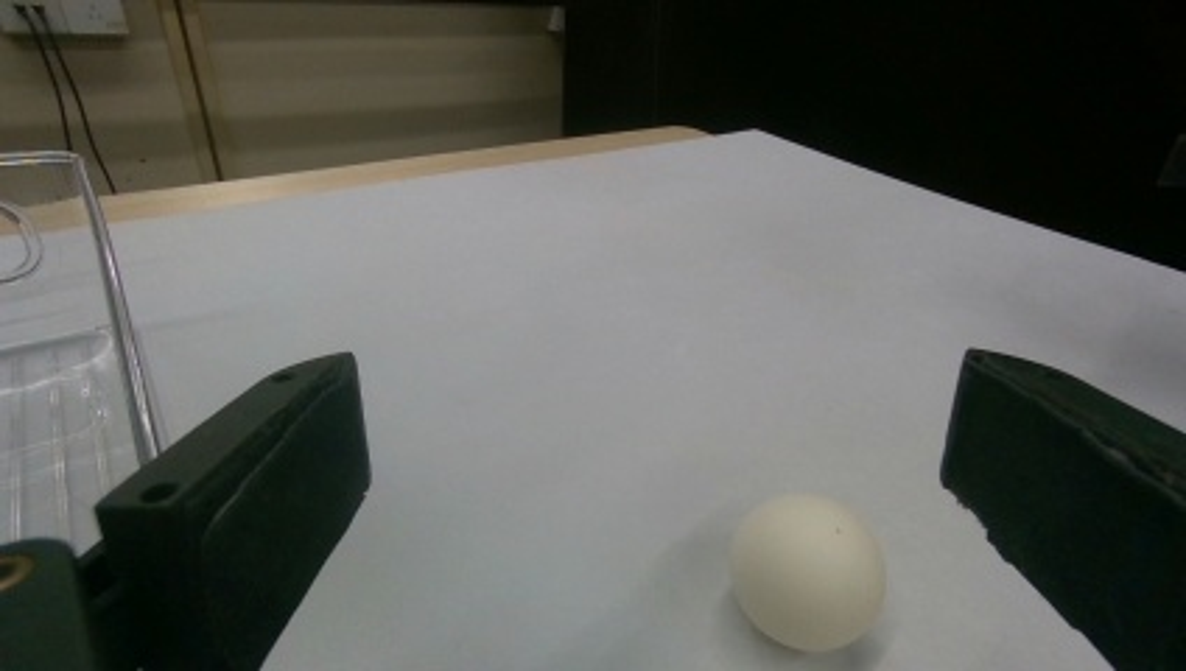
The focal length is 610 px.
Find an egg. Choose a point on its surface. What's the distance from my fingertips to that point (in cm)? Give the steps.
Where the fingertips would meet: at (644, 376), depth ≈ 11.4 cm
Egg: at (804, 552), depth ≈ 15.1 cm
Ahead = object depth − fingertip depth = 15.1 − 11.4 = 3.7 cm
Right of the fingertips ≈ 4.3 cm
Down from the fingertips ≈ 4.6 cm
Total distance = √(ahead² + right² + down²) = √(3.7² + 4.3² + 4.6²) = 7.3 cm
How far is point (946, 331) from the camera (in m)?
0.327
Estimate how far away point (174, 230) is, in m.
0.328
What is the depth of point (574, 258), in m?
0.352
